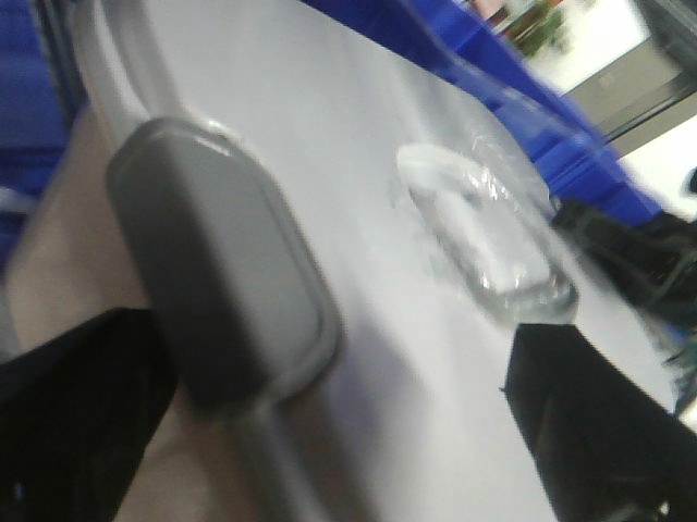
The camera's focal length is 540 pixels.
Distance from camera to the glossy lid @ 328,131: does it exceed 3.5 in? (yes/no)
Yes
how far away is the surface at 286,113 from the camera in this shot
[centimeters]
15.5 cm from the camera.
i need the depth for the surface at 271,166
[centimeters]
It's 13.3 cm away.
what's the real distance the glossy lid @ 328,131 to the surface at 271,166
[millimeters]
I get 43 mm.
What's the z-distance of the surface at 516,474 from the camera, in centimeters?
The camera is 14.9 cm from the surface at 516,474.
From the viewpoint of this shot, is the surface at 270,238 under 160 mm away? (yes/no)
Yes
